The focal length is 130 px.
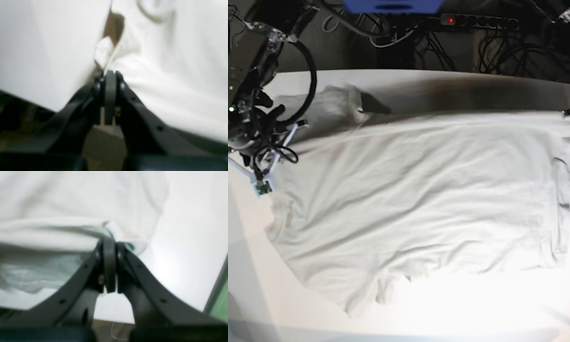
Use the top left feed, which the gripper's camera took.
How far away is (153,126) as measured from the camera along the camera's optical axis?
66mm

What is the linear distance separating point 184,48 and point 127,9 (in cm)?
9.2

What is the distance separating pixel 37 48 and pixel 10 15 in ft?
0.216

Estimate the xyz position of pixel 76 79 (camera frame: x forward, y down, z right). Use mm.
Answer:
(178, -9, -53)

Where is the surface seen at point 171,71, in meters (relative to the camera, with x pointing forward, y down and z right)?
(0.177, -0.019, 0.077)

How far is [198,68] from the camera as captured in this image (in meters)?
0.174

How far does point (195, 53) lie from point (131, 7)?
0.347 ft

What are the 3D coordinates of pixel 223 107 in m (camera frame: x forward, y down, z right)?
(0.174, 0.029, 0.141)

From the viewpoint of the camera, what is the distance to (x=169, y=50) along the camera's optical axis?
177 mm

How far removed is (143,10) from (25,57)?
0.179 meters

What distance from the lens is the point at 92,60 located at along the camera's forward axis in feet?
0.583

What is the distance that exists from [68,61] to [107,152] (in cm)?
89.4

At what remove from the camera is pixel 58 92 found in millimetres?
178

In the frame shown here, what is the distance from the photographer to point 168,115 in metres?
0.173

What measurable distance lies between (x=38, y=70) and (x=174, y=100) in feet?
0.631

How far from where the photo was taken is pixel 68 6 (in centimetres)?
17.9

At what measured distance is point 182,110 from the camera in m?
0.174

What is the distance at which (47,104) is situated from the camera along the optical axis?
17.8cm
